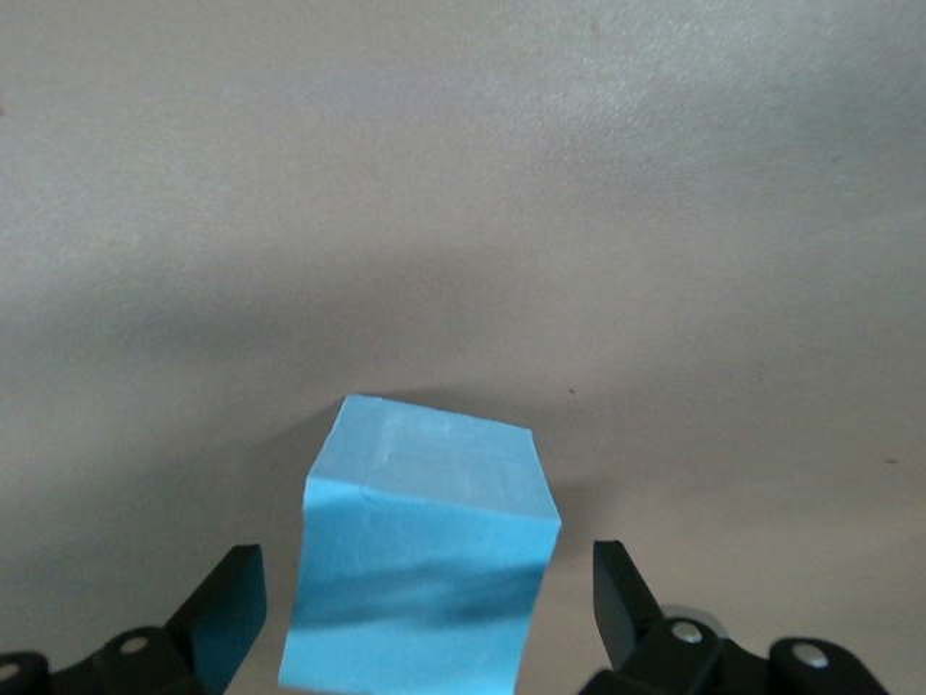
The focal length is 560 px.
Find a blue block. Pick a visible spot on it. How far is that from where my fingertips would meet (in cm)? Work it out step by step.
Where the fingertips would meet: pixel (429, 553), depth ≈ 16.4 cm
Blue block: pixel (431, 520), depth ≈ 12.3 cm
Forward = object depth - fingertip depth = 12.3 - 16.4 = -4.1 cm
Right of the fingertips ≈ 0.3 cm
Down from the fingertips ≈ -2.2 cm
Straight-line distance = √(forward² + right² + down²) = √((-4.1)² + 0.3² + (-2.2)²) = 4.7 cm
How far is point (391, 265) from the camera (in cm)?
17.1
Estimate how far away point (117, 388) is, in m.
0.177
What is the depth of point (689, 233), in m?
0.172
